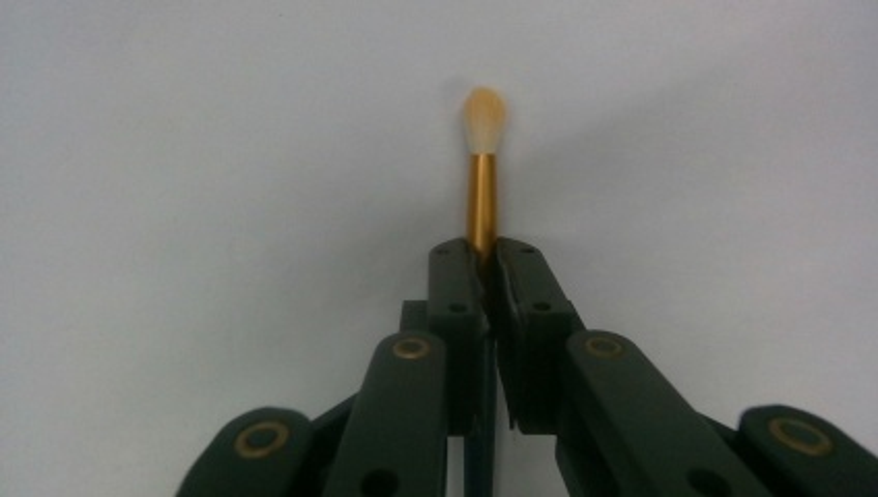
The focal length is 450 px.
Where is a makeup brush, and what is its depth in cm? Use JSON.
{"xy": [483, 108], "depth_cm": 9.8}
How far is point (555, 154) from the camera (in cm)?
10.3
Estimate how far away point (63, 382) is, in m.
0.106
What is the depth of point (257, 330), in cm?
10.6
